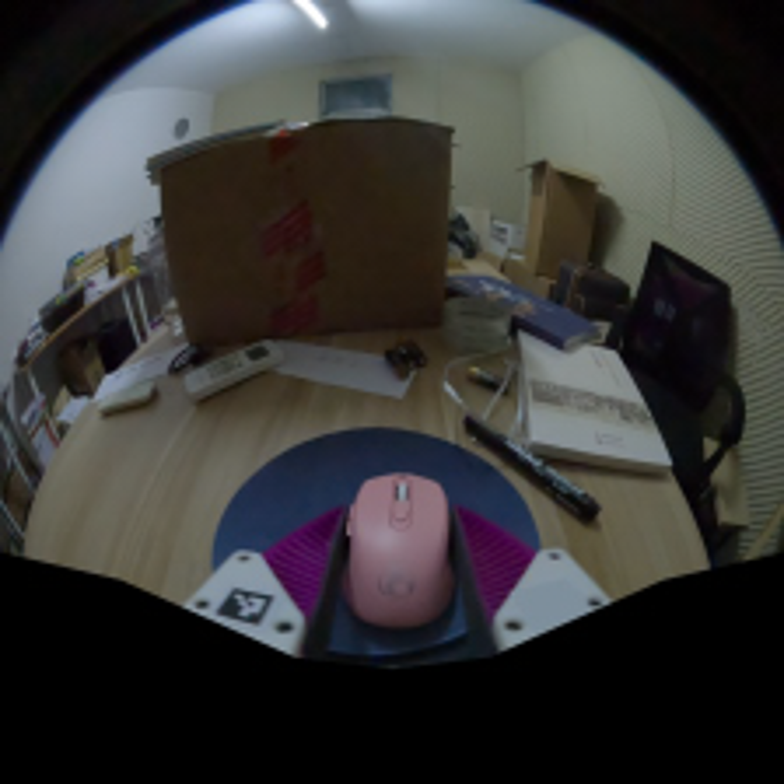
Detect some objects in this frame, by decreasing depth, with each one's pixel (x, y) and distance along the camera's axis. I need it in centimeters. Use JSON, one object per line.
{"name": "large cardboard box", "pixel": [561, 215], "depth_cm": 146.8}
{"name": "small black object", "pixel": [187, 358], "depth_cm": 38.0}
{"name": "white paper sheet", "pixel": [330, 365], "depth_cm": 37.2}
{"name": "small black object", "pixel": [411, 351], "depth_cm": 37.2}
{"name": "clear plastic container", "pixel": [474, 323], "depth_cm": 37.1}
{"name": "large cardboard box", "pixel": [327, 225], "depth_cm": 34.7}
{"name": "white remote control", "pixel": [239, 365], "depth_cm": 34.6}
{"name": "small black object", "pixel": [481, 376], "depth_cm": 33.6}
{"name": "white book", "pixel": [582, 404], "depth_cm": 28.1}
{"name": "dark blue mouse pad", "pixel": [313, 477], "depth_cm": 23.0}
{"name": "black marker pen", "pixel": [544, 474], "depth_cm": 21.7}

